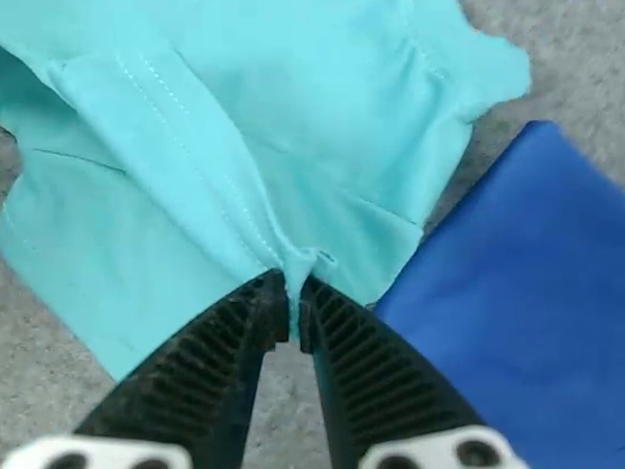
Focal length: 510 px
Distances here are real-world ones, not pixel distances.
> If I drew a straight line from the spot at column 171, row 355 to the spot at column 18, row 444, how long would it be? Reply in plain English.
roughly 0.222 m
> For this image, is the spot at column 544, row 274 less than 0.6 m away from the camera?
yes
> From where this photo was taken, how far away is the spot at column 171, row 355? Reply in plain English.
Close to 0.100 m.
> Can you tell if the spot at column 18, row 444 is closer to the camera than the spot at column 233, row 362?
no
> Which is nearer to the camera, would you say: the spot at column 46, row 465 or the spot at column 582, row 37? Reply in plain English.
It looks like the spot at column 46, row 465 is nearer.
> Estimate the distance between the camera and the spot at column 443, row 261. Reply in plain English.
Estimated at 0.244 m.
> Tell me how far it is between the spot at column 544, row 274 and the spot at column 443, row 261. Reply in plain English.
Roughly 0.052 m in a straight line.
